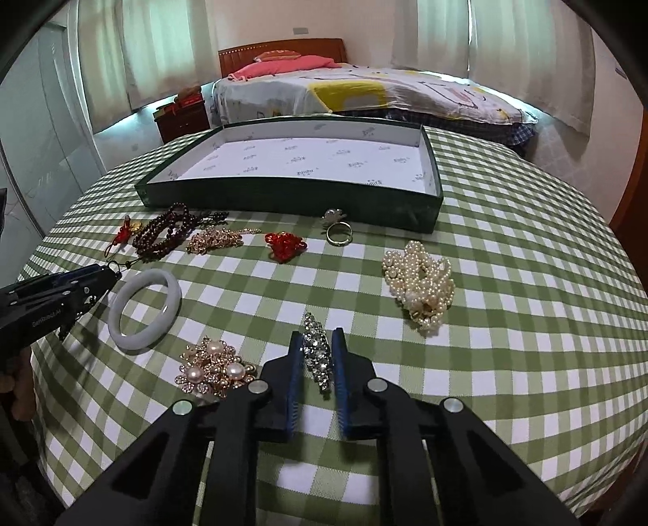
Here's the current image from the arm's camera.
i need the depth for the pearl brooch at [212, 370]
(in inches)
It's about 4.4 inches away.
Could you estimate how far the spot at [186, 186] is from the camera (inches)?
8.2 inches, roughly.
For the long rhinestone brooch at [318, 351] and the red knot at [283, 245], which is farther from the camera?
The red knot sits farther back.
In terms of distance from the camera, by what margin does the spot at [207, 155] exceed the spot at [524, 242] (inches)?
Roughly 6.8 inches.
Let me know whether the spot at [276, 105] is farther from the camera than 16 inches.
yes
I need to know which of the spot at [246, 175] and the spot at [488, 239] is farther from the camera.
I'd go with the spot at [246, 175].
